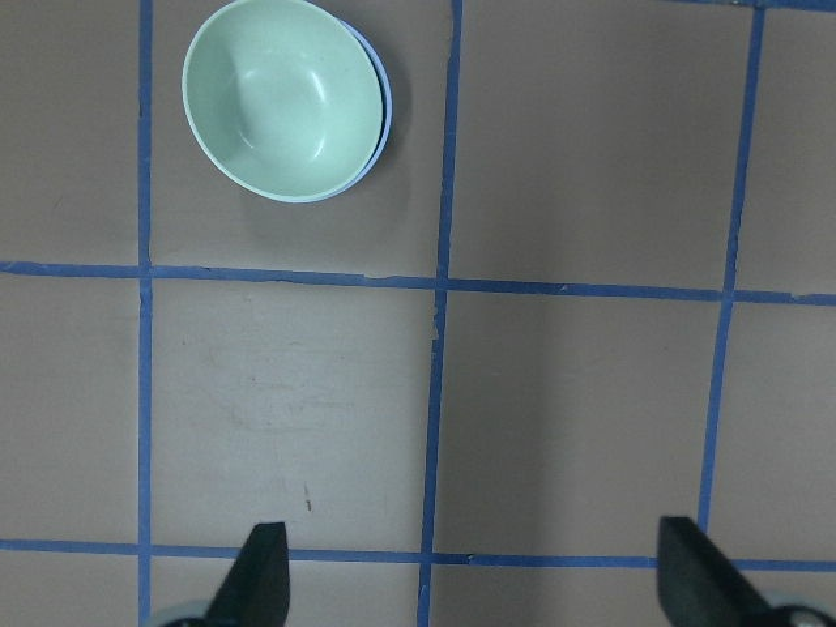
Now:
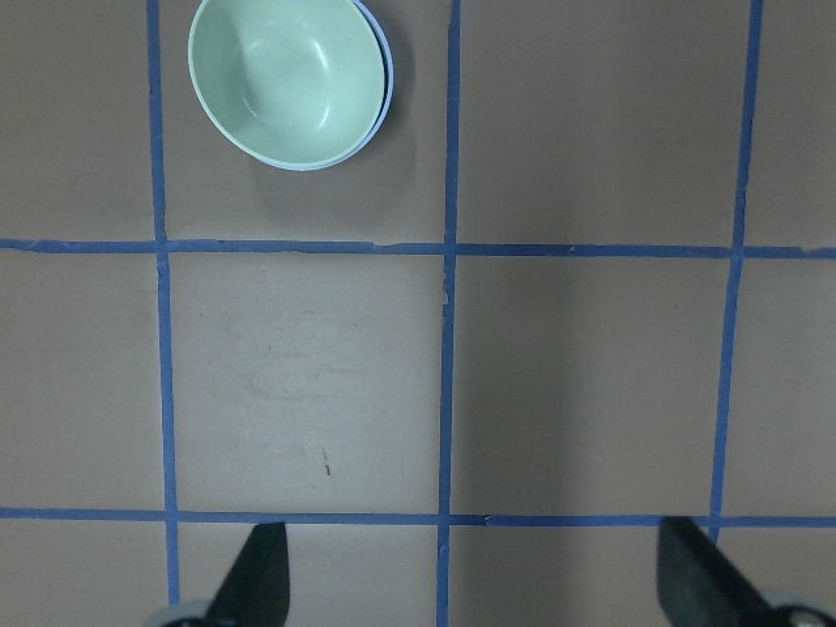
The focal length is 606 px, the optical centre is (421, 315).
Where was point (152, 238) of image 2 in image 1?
[135, 263]
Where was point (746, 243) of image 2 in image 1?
[737, 287]
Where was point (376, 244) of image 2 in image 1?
[368, 277]
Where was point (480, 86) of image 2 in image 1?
[476, 122]
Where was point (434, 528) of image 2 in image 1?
[416, 566]
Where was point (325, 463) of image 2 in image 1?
[306, 497]
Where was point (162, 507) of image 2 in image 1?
[135, 540]
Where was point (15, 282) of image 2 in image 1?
out of view
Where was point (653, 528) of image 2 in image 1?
[637, 570]
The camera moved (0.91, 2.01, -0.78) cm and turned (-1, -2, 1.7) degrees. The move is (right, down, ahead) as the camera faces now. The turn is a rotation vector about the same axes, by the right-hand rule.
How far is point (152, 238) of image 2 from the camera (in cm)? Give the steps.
Match in image 1: (135, 263)
Lens distortion: small
Corrected for the turn = (135, 263) rotated by (1, 2, -1.7) degrees = (159, 261)
Shift in y = 261 - 238 = 23 px
Pixels from centre = 261 - 315 = -54 px
Depth = (focal length × move down - pixels from centre × move ahead) / shift = (606 × 2.01 - (-54) × (-0.78)) / 23 = (1218.06 - 42.12) / 23 = 1175.94 / 23 = 51.1 cm
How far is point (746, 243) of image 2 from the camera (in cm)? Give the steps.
Match in image 1: (737, 287)
Lens distortion: small
Corrected for the turn = (737, 287) rotated by (1, 2, -1.7) degrees = (764, 266)
Shift in y = 266 - 243 = 23 px
Pixels from centre = 266 - 315 = -49 px
Depth = (focal length × move down - pixels from centre × move ahead) / shift = (606 × 2.01 - (-49) × (-0.78)) / 23 = (1218.06 - 38.22) / 23 = 1179.84 / 23 = 51.3 cm
